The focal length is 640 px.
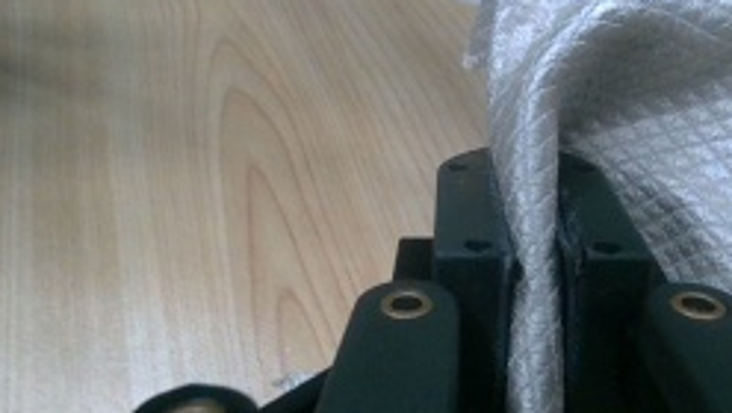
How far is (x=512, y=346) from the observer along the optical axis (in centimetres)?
8.1

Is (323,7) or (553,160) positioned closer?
(553,160)

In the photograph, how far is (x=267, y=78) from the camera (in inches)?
9.76

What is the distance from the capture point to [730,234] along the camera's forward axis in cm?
9.3

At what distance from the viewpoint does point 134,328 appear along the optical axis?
19.7 centimetres

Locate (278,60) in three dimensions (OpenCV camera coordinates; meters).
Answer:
(-0.033, -0.057, 0.253)

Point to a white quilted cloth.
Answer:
[668, 101]

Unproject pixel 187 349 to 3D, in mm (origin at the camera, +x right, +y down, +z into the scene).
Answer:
(-50, 40, 192)

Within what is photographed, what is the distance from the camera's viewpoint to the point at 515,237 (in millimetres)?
85

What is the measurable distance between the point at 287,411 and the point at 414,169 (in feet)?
0.507

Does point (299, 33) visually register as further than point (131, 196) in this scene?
Yes

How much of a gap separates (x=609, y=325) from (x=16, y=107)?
0.241 metres

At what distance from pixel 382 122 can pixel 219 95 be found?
0.062 metres

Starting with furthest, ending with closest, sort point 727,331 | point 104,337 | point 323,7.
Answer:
point 323,7 > point 104,337 > point 727,331

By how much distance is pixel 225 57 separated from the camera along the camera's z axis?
0.256 meters

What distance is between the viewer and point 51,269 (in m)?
0.211

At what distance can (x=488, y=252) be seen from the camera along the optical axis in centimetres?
7.8

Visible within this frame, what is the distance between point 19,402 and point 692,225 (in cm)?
17.8
